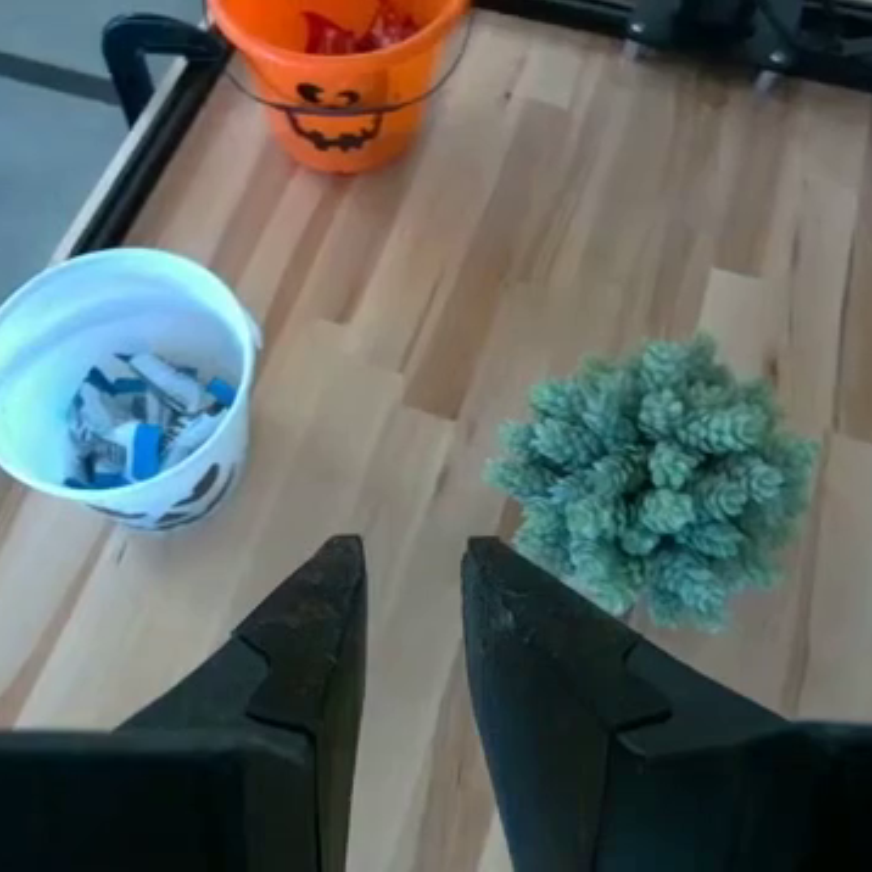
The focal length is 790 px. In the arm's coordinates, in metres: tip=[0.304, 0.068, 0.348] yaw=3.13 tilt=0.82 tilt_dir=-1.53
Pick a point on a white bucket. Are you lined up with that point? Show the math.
White bucket: at (130, 300)
Spot straight below the gripper: (410, 771)
Gap right in the picture ≈ -0.155 m
Gap up in the picture ≈ 0.250 m
Picture right, in the arm's axes = (cos(yaw), sin(yaw)) = (cos(3.13), sin(3.13)) = (-1.000, 0.012)
Picture up, in the arm's axes = (-sin(yaw), cos(yaw)) = (-0.012, -1.000)
Move = gap right × picture right + gap up × picture up = -0.155 × (-1.000, 0.012) + 0.250 × (-0.012, -1.000) = (0.152, -0.252) m
Goal = tip + move = (0.304, 0.068) + (0.152, -0.252) = (0.456, -0.184) m
Length of the move = √(0.152² + (-0.252)²) = 0.294 m
Lined up (within 0.02 m)? 0.294 ≥ 0.02, so no
